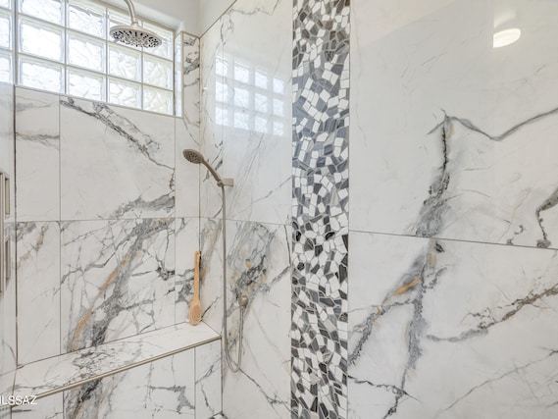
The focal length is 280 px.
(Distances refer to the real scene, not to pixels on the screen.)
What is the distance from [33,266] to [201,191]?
0.98 metres

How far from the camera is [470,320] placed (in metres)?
0.71

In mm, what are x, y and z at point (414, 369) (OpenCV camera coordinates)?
(379, 450, 813)

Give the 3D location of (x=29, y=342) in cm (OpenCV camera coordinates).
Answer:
(-126, 67, 137)

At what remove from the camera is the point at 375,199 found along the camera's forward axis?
0.91 m

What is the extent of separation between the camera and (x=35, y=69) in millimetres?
1454

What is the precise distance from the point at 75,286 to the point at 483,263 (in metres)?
1.82

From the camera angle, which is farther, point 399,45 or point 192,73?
point 192,73

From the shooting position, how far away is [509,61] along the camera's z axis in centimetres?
65

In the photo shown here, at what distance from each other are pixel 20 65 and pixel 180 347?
67.4 inches

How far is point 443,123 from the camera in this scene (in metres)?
0.75

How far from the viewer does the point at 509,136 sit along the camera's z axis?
65 centimetres

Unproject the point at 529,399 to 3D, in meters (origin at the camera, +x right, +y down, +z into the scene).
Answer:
(0.53, 0.40, 0.63)

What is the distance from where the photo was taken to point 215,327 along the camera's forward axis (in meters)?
1.77

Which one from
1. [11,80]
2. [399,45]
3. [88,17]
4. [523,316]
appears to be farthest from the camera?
[88,17]

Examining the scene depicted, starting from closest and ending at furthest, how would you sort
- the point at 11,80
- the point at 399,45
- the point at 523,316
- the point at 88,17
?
the point at 523,316 < the point at 399,45 < the point at 11,80 < the point at 88,17

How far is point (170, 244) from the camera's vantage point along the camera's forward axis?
1.82m

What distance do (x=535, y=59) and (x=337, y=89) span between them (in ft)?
1.73

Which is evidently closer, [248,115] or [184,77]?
[248,115]

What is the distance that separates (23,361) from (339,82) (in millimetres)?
1946

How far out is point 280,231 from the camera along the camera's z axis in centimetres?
127

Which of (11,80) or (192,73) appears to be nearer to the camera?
(11,80)

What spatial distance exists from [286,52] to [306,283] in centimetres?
98
